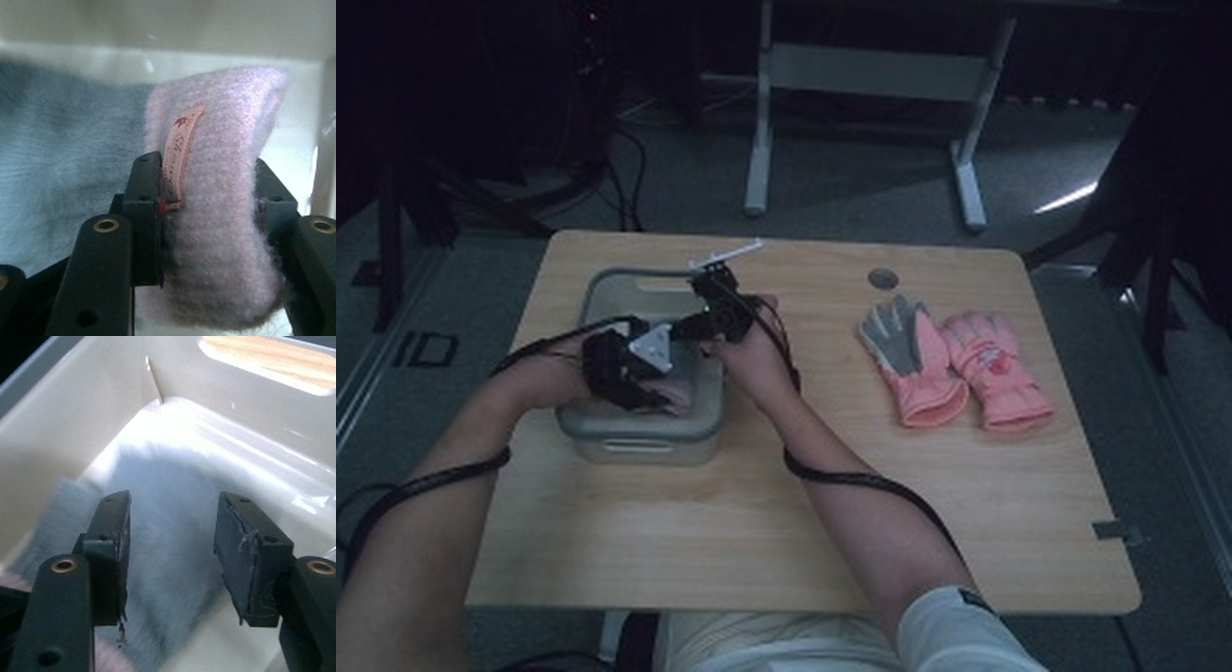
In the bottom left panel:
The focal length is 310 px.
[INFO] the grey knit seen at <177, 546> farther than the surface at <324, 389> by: 36 millimetres
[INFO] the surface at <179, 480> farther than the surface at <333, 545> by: 36 millimetres
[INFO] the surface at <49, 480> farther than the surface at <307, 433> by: 32 millimetres
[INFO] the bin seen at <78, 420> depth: 204 millimetres
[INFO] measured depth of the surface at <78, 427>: 207 millimetres
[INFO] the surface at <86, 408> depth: 203 millimetres
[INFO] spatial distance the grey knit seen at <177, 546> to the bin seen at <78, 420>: 108 millimetres
